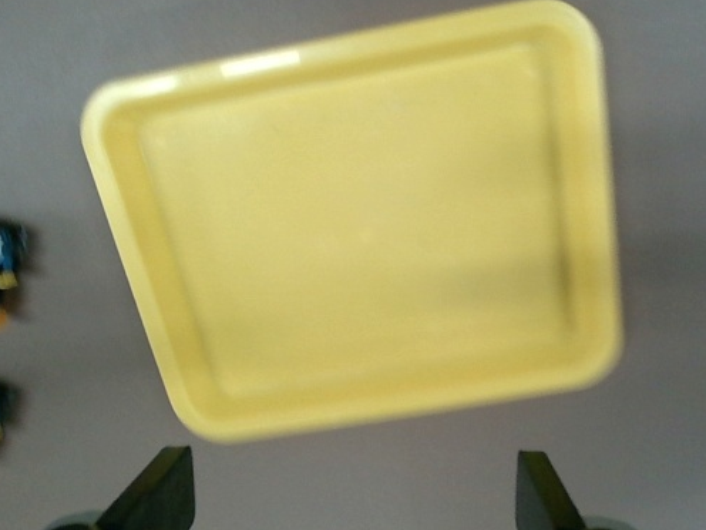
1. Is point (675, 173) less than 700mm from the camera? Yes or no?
yes
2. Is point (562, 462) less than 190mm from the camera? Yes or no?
no
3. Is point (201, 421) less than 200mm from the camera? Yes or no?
no
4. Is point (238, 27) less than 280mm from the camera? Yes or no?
no
